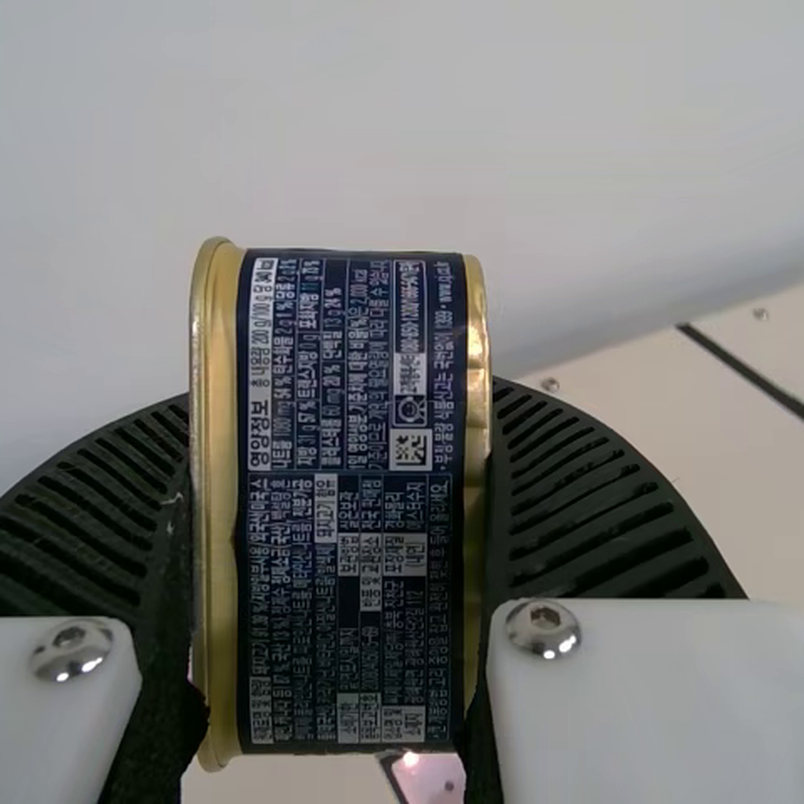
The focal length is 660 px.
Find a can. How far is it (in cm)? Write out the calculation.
Location: (233, 300)
Edge pixels: (340, 252), (340, 751)
Span in the image = 751 − 252 = 499 px
True span ≈ 8.2 cm
Depth = focal length × true span / span in the image = 660 × 8.2 / 499 = 10.8 cm
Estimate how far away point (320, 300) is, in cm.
10.4
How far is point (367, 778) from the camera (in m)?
0.310
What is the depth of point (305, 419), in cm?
10.3
